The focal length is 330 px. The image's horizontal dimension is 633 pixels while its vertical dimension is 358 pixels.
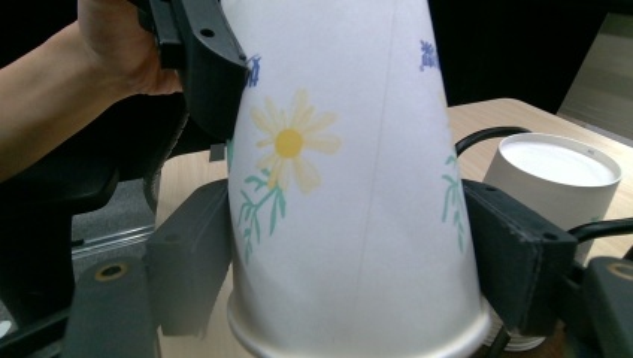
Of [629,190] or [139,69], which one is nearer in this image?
[139,69]

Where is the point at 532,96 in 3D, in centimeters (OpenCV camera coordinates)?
(73.3, -27.9, 109.0)

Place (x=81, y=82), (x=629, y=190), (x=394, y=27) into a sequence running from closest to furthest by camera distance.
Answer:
(x=394, y=27) → (x=81, y=82) → (x=629, y=190)

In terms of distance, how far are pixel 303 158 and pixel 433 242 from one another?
2.9cm

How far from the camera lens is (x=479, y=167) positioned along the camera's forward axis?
0.419 m

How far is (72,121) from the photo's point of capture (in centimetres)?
23.5

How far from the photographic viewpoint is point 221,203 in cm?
7.7

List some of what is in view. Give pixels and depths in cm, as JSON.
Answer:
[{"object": "cup", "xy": [351, 185], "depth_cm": 5.6}]

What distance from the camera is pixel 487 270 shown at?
2.89 inches

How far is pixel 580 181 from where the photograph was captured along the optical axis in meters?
0.148

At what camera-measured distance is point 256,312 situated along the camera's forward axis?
65mm

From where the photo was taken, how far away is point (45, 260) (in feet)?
1.107

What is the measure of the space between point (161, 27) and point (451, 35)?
969 mm

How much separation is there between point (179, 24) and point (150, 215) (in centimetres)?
150.1

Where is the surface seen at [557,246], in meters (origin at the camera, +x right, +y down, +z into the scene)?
(0.044, 0.013, 0.059)

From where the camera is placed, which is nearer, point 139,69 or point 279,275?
point 279,275

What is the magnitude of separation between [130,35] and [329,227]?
177 mm

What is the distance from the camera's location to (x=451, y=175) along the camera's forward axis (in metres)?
0.064
